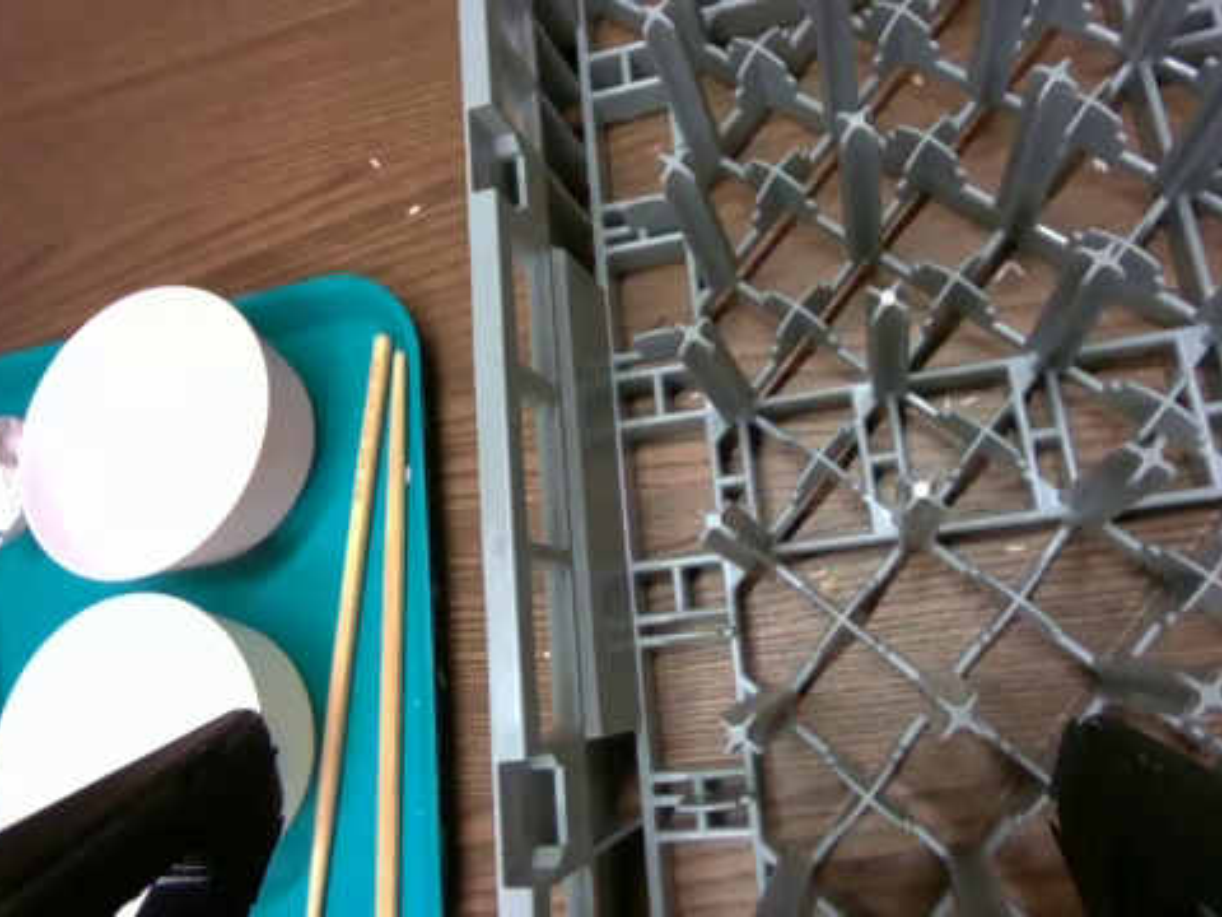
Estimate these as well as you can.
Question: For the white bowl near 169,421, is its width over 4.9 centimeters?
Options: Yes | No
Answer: Yes

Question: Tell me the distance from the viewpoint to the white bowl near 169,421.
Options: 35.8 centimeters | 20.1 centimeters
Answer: 35.8 centimeters

